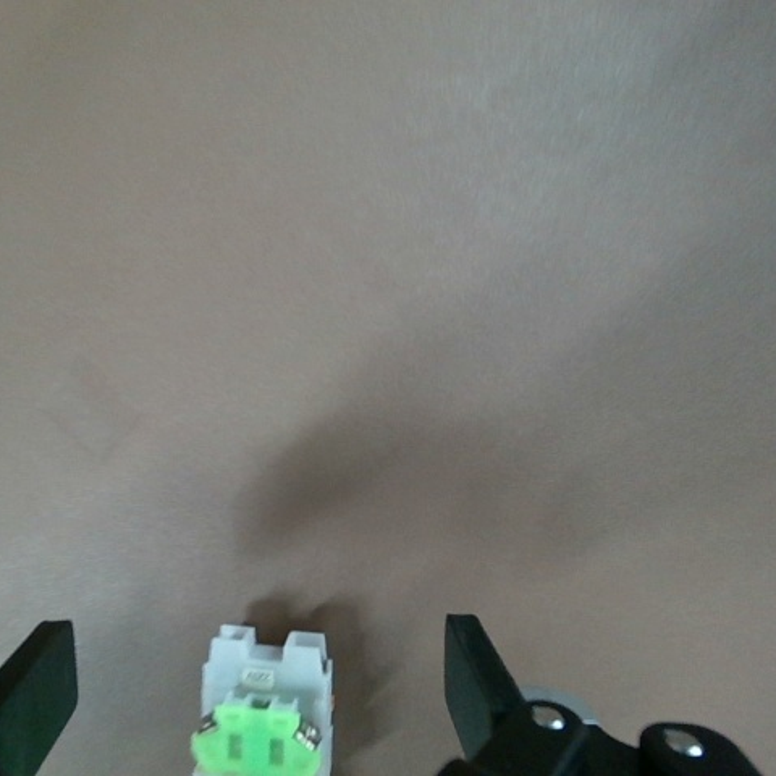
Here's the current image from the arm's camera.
**Tell me how much farther the gripper must advance to line up with the red button at 264,715.**
0.6cm.

**For this frame, decide whether the end effector is aligned with the red button at 264,715 to within 1.1cm.
1) Yes 2) No**
2)

